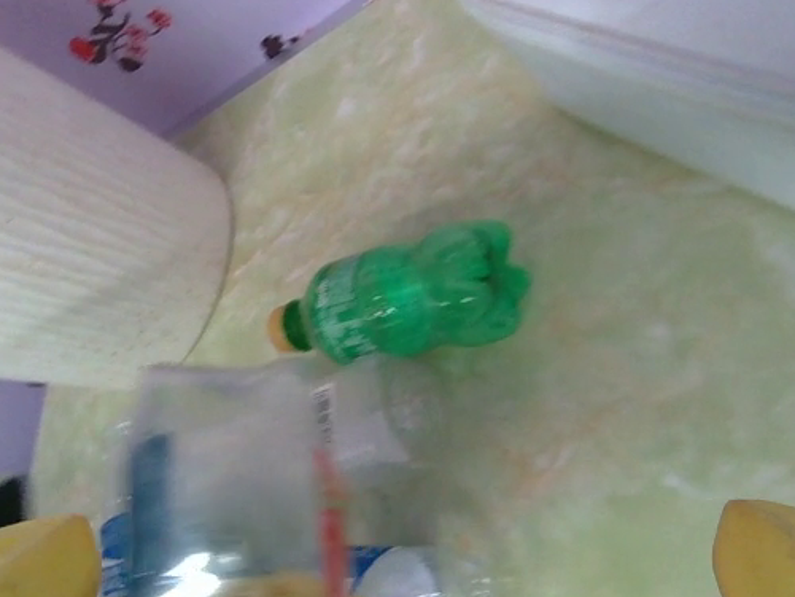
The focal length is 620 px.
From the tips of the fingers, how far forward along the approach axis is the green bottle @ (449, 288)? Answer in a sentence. Along where the gripper points, the separation between its tips and the green bottle @ (449, 288) is 191 millimeters.
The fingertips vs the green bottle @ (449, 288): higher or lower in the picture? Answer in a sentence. The fingertips are lower in the picture.
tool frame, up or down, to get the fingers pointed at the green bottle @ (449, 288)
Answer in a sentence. In the gripper's frame, the vertical direction toward the green bottle @ (449, 288) is down.
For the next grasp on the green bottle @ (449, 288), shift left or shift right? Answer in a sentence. The green bottle @ (449, 288) is positioned to the gripper's right.
